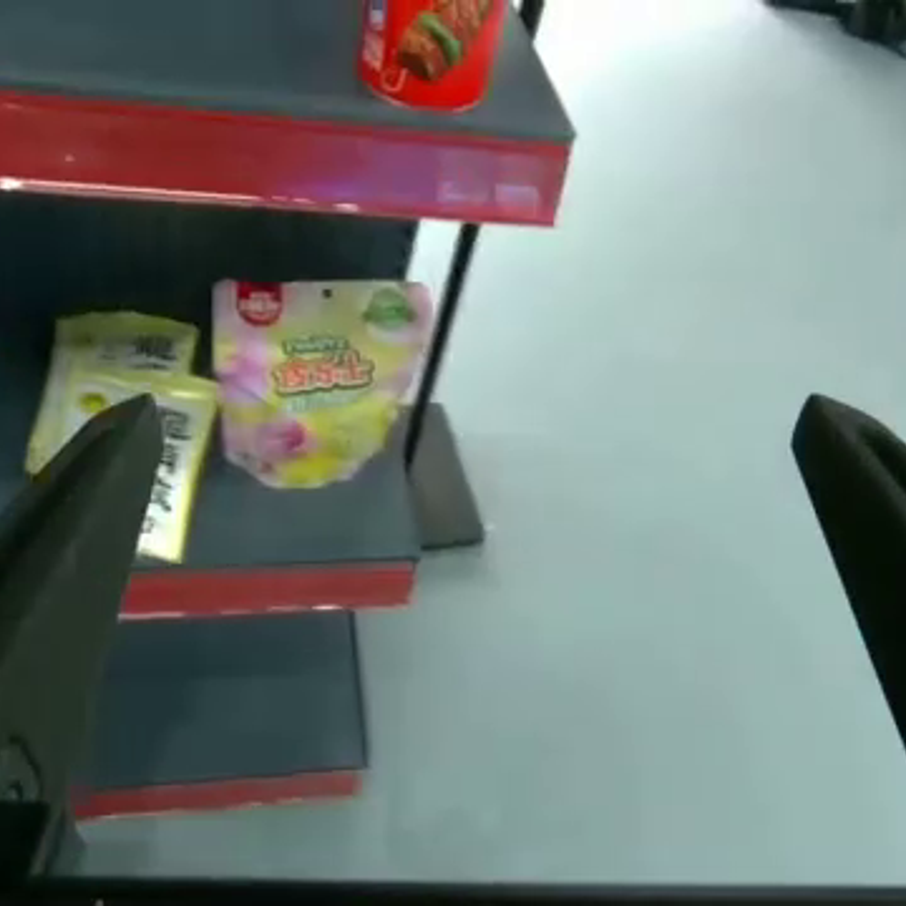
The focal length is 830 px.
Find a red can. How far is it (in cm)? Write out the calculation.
Pixel: (403, 46)
Edge pixels: (361, 55), (494, 55)
Apparent size = 494 - 361 = 133 px
True size ≈ 6.3 cm
Depth = focal length * true size / apparent size = 830 * 6.3 / 133 = 39.3 cm
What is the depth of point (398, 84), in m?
0.392
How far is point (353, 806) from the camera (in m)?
1.110
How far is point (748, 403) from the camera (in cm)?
178.0
